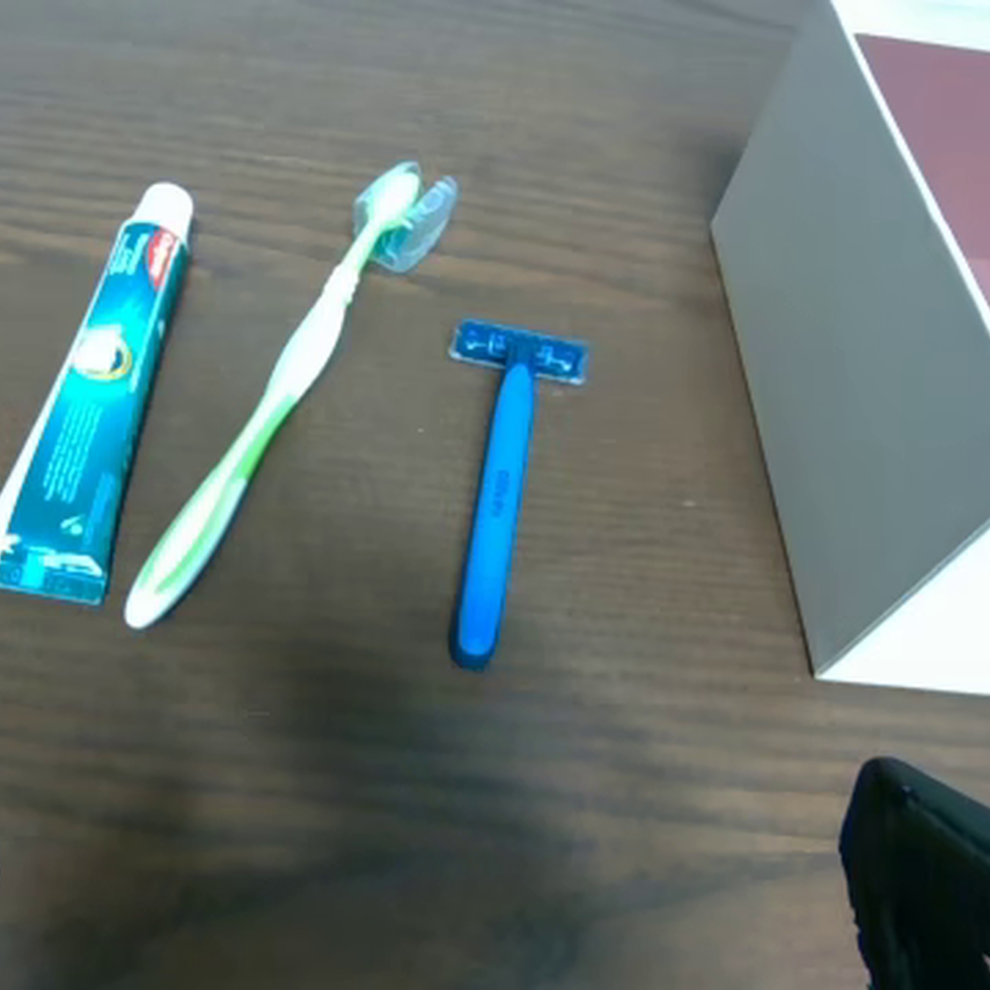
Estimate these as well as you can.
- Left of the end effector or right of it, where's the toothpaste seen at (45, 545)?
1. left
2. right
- 1. left
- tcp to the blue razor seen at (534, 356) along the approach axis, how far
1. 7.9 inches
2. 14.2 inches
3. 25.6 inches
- 1. 7.9 inches
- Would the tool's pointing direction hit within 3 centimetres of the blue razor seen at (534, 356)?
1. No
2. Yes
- 1. No
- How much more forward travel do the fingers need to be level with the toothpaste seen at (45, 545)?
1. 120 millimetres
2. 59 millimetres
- 1. 120 millimetres
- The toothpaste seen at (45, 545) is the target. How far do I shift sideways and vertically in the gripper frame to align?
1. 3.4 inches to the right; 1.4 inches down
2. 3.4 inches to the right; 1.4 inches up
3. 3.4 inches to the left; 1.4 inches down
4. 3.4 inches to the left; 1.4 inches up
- 3. 3.4 inches to the left; 1.4 inches down
